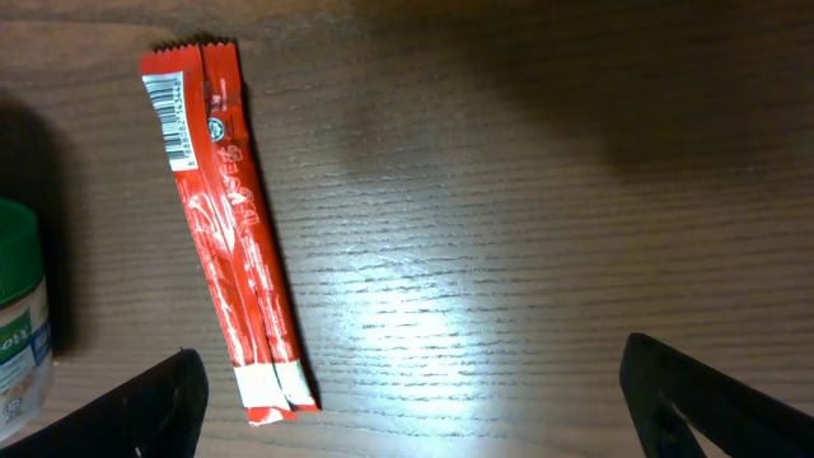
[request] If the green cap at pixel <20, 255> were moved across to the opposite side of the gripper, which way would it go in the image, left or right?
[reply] Right
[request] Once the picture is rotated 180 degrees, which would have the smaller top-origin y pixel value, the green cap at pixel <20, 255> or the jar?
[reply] The jar
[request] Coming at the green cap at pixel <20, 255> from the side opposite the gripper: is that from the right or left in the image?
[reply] Left
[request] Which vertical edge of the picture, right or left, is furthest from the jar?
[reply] Right
